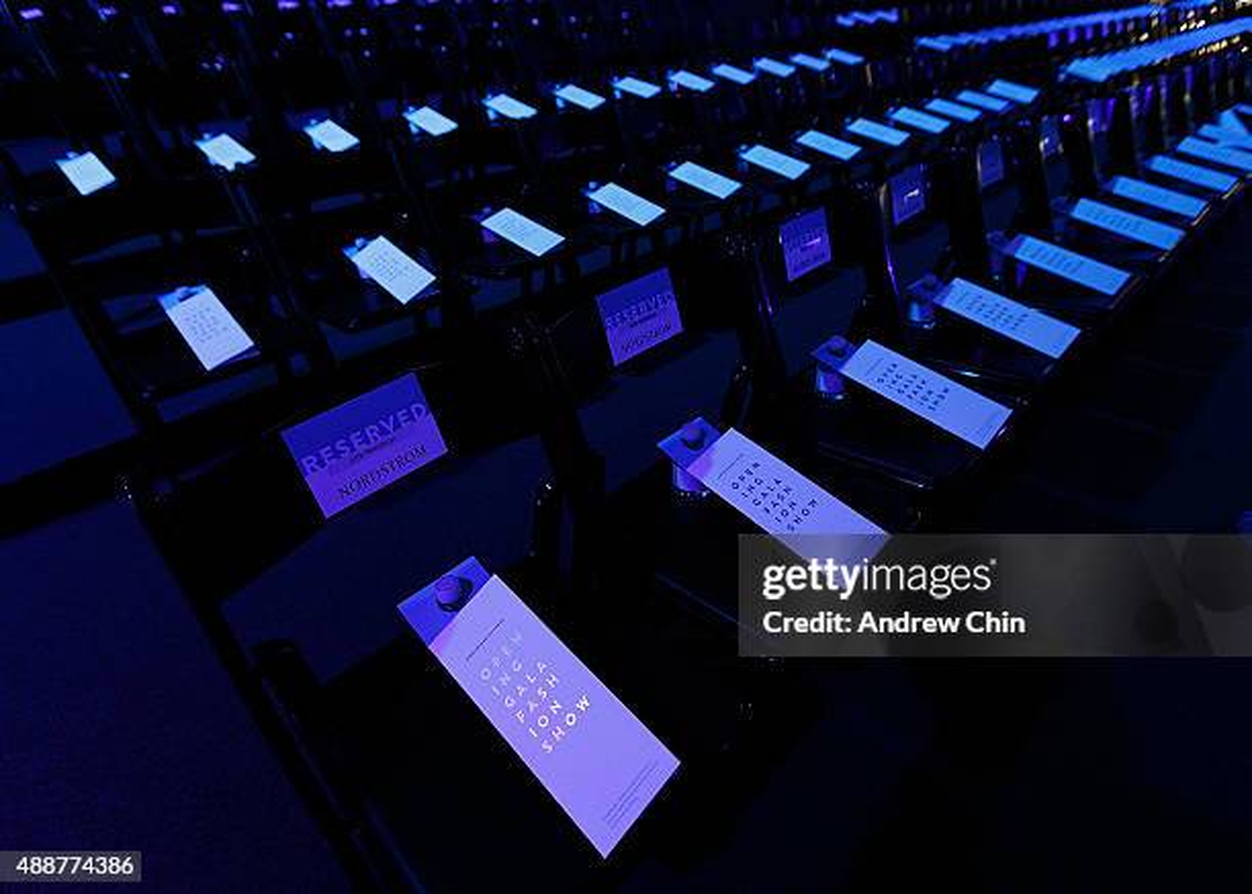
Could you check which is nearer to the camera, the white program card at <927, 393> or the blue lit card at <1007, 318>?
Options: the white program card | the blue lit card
the white program card
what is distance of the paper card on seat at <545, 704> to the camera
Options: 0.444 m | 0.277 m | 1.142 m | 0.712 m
0.712 m
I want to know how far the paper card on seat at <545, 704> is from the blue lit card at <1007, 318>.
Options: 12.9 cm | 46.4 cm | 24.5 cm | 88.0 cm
88.0 cm
